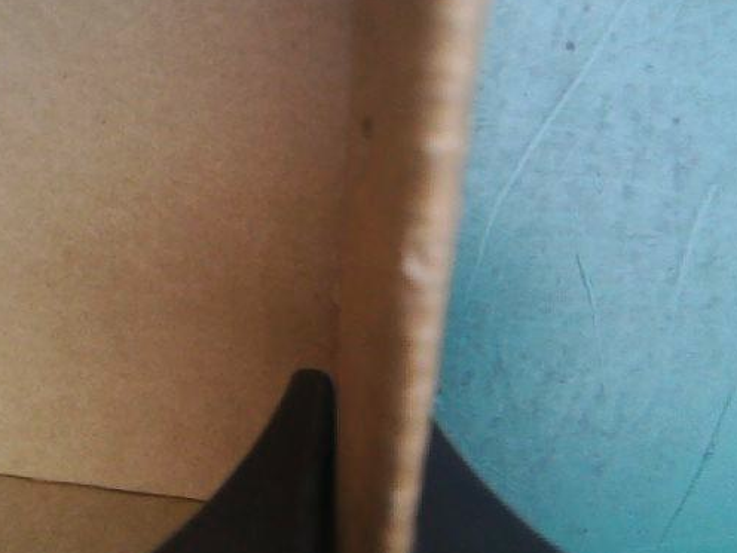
From the viewpoint of this photo, the point at (598, 315) is 18.4 cm away.
The range from the camera to the point at (306, 353) is 18.1 cm.
distance from the point at (669, 78) to the point at (306, 353) is roughly 10.9 cm
In this image, the depth of the point at (565, 9) is roughly 17.3 cm.
The distance of the point at (565, 9) from the point at (598, 315) is about 7.4 cm.
The camera's distance to the point at (669, 78) comes out to 17.6 cm.
